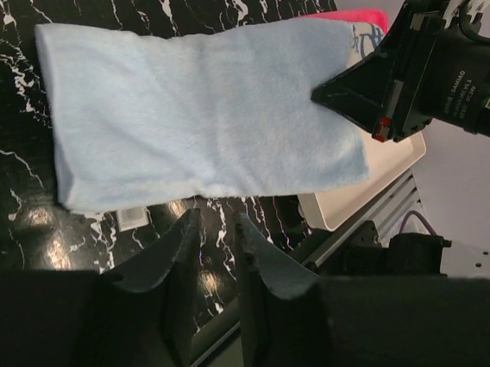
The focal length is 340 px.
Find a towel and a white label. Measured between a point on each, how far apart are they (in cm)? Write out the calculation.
Towel: at (210, 115), depth ~ 35.9 cm
White label: at (134, 218), depth ~ 34.6 cm
Gap in the image plane ~ 13.3 cm
Depth gap = 35.9 - 34.6 = 1.3 cm
Straight-line distance = sqrt(gap in the image plane**2 + depth gap**2) = sqrt(13.3**2 + 1.3**2) = 13.4 cm
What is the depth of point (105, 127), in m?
0.319
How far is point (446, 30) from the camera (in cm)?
21.9
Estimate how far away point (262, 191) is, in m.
0.357
